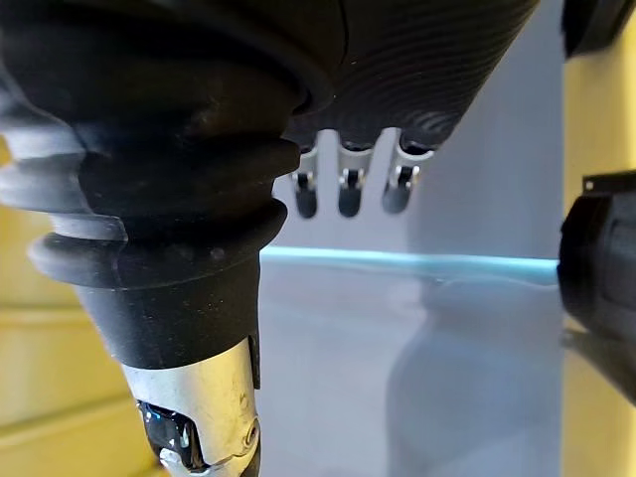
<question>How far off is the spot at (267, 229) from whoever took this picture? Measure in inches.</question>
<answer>2.9 in</answer>
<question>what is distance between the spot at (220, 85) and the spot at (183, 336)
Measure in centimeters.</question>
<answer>5.9 cm</answer>
